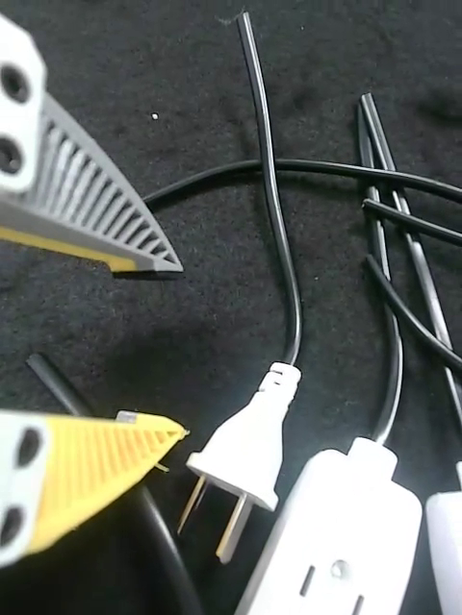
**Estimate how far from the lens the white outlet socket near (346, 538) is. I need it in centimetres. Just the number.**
10.2

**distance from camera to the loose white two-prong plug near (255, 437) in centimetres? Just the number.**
11.6

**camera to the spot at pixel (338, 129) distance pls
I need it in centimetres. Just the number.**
17.0

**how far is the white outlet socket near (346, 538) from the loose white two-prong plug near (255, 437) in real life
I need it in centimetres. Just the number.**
3.1

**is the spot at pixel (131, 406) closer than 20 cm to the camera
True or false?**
True

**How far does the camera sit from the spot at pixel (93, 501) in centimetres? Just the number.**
8.9

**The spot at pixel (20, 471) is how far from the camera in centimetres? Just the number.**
7.1

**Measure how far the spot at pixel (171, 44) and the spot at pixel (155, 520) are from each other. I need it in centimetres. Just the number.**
17.8

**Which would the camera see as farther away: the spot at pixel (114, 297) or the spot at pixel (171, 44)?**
spot at pixel (171, 44)

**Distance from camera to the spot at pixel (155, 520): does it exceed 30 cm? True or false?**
False

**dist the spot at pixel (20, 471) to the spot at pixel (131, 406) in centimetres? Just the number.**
6.0

